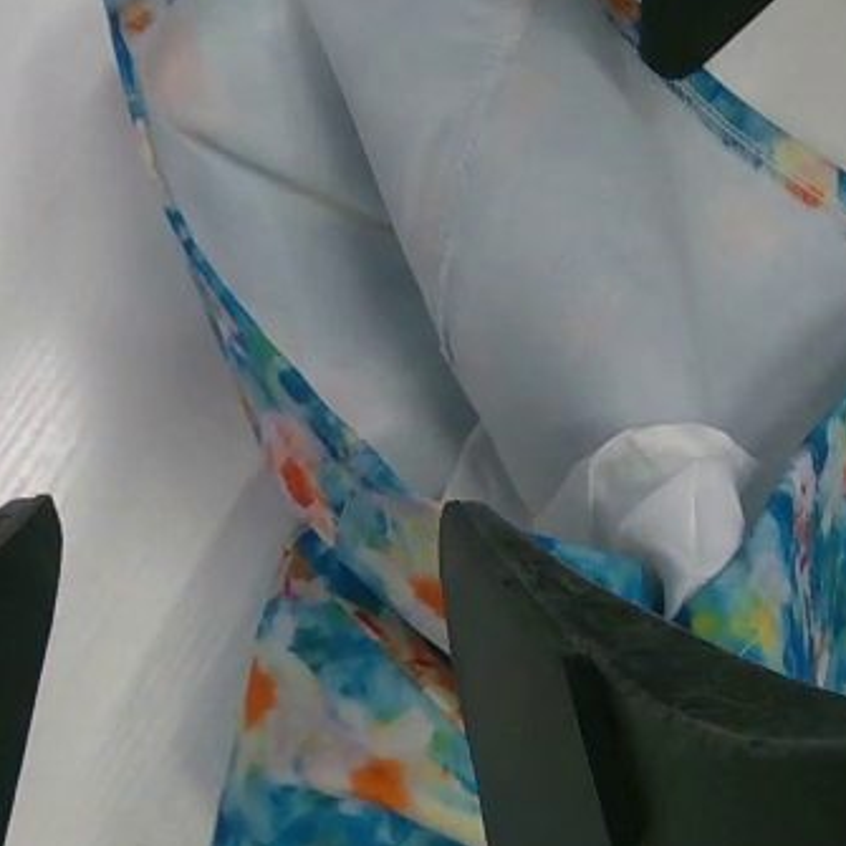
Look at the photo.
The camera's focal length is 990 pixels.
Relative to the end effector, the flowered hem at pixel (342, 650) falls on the right.
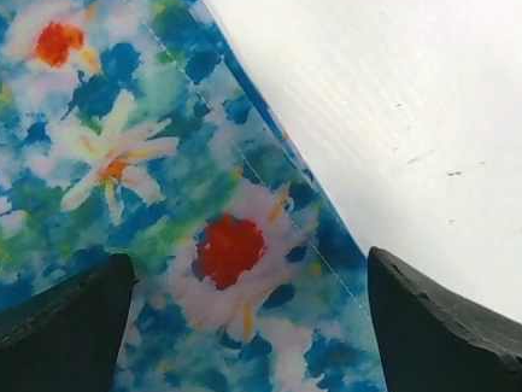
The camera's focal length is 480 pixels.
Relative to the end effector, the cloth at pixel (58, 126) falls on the left.
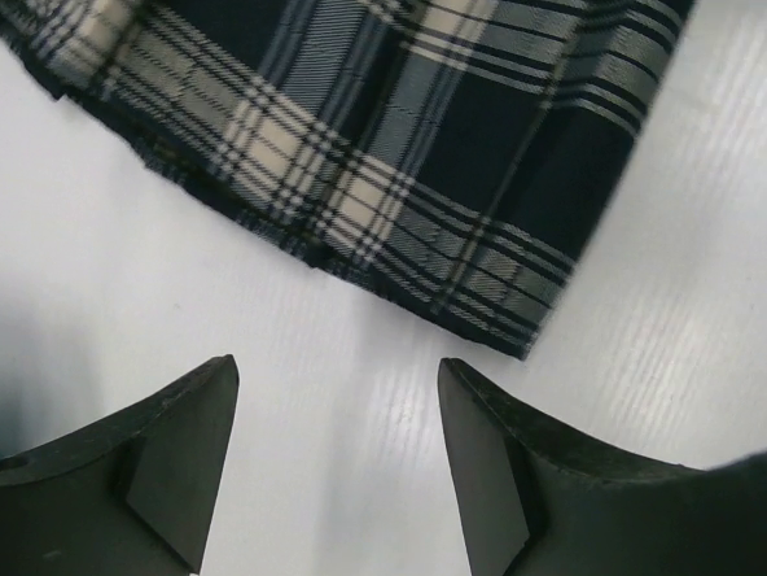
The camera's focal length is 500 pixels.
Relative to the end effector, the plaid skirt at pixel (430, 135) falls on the right.
